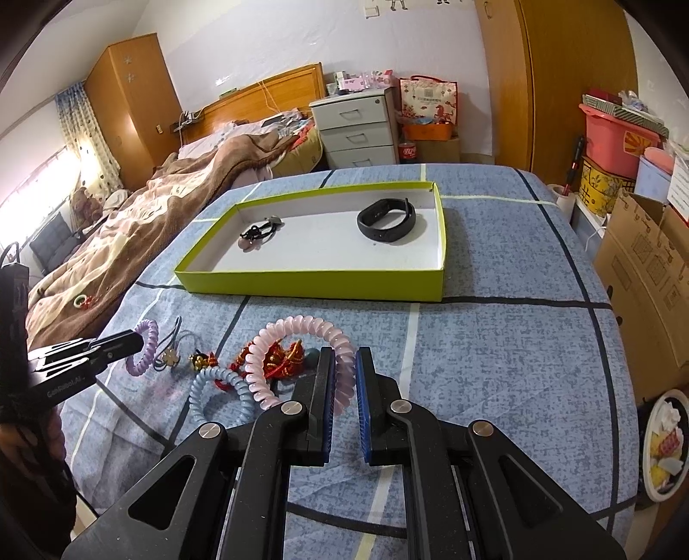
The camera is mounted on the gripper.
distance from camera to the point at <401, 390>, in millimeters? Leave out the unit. 153
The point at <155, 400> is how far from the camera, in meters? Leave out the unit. 0.178
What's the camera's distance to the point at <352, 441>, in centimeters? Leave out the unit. 13.7
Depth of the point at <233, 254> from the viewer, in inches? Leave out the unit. 12.2
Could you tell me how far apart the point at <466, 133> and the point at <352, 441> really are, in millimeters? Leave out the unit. 1846
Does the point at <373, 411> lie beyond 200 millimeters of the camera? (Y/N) N
